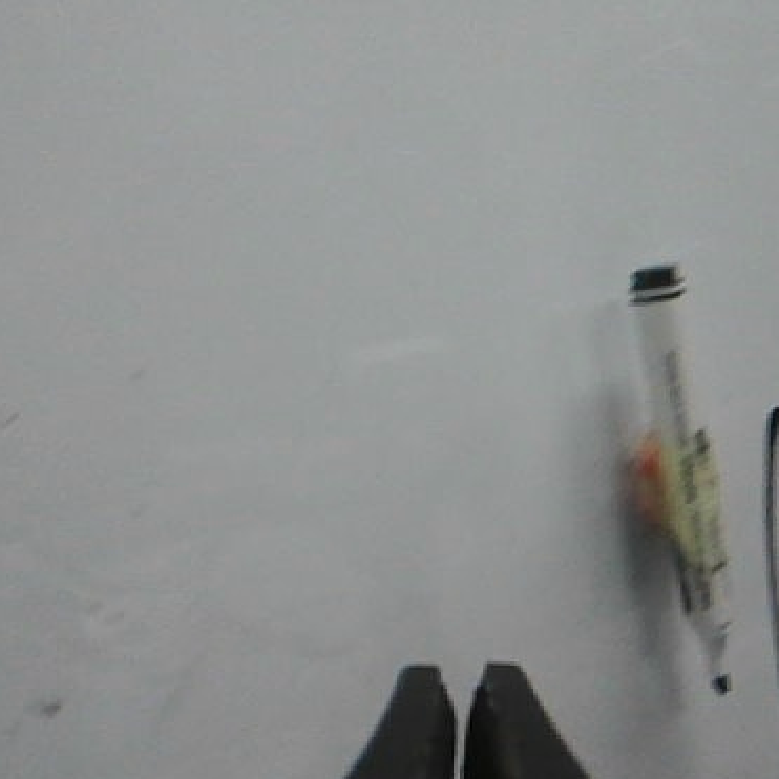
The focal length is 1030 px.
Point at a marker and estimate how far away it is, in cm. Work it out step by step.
Pixel: (691, 481)
Edge pixels: (664, 483), (716, 475)
Apparent size = √((716 − 664)² + (483 − 475)²) = 53 px
True size ≈ 1.6 cm
Distance from the camera = focal length × true size / apparent size = 1030 × 1.6 / 53 = 31.1 cm
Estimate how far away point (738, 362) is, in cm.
34.2
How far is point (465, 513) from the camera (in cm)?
30.2
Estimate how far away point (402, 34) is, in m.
0.28
